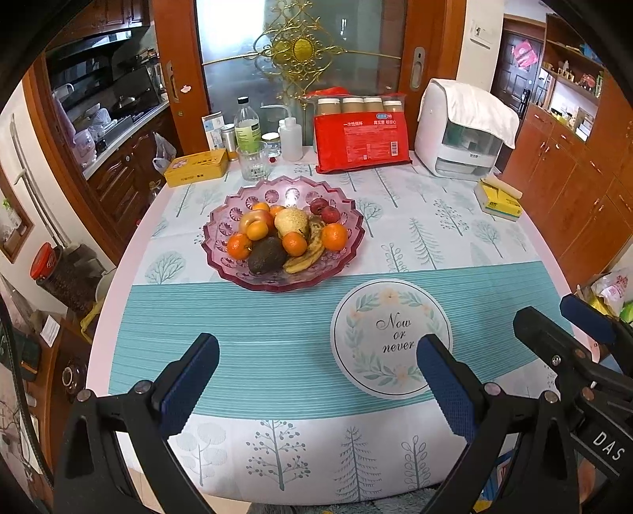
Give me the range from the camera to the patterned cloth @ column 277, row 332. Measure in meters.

0.361 m

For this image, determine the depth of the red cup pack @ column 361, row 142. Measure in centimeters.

56.7 cm

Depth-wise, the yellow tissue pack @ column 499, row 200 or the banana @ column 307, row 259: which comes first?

the banana

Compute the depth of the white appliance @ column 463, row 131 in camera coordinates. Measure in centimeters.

49.8 cm

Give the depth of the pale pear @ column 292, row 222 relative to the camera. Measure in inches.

15.8 in

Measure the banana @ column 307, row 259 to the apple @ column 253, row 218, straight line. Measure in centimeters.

12.0 cm

